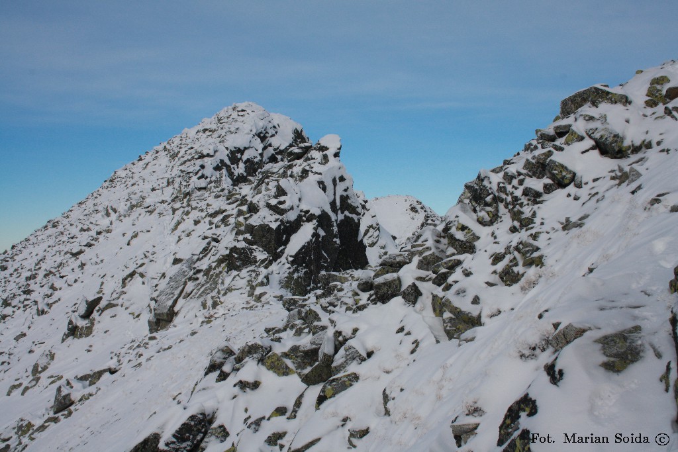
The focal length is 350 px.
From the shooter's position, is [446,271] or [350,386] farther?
[446,271]

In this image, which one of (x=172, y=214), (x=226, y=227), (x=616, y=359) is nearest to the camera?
(x=616, y=359)

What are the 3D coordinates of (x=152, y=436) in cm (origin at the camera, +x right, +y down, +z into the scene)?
(-592, 669, 1127)

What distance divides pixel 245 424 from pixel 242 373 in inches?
74.0

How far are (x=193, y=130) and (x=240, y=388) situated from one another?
56.6 metres

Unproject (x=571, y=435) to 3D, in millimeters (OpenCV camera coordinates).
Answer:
(2861, 2588, 4375)

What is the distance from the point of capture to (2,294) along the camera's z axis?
1853 inches

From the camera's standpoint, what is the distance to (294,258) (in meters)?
26.4

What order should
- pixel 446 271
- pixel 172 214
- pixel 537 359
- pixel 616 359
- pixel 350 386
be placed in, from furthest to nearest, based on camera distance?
1. pixel 172 214
2. pixel 446 271
3. pixel 350 386
4. pixel 537 359
5. pixel 616 359

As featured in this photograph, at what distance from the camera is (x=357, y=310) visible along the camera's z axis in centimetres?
1528

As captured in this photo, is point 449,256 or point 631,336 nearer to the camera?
point 631,336

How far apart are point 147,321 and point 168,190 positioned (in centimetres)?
2306

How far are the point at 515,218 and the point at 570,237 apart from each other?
3.56 meters

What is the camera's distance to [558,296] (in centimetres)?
755

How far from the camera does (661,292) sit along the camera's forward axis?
5.43 m

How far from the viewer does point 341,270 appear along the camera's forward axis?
1231 inches

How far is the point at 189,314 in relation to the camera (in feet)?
82.9

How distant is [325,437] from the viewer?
351 inches

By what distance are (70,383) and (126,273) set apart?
44.5ft

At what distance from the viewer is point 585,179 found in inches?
524

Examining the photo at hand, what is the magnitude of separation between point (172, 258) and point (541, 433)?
32439 mm

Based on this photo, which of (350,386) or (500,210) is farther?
(500,210)

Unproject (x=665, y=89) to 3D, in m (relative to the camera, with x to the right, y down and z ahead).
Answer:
(12.83, -5.38, 13.93)
